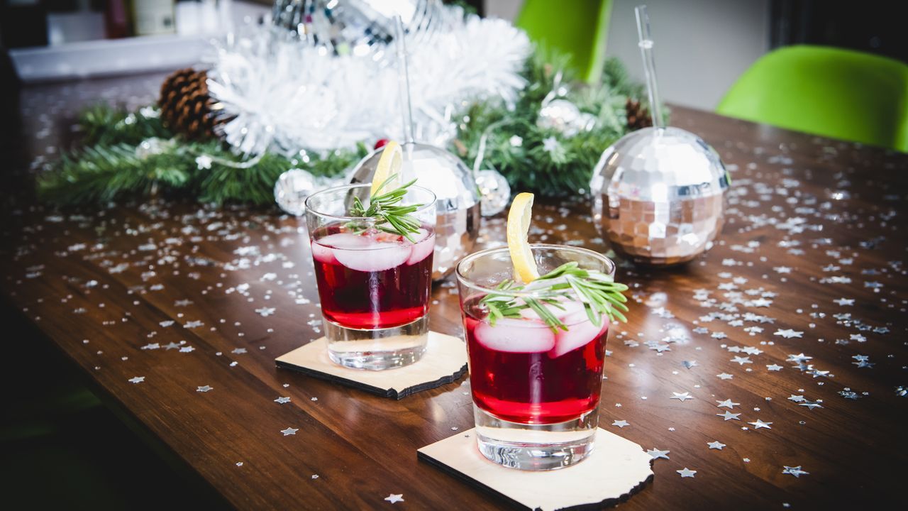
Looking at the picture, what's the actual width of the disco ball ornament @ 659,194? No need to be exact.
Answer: 9 centimetres
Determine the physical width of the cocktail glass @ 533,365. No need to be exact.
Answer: 7 centimetres
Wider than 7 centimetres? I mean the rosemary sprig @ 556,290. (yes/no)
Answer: no
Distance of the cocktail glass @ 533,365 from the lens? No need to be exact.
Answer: 69 centimetres
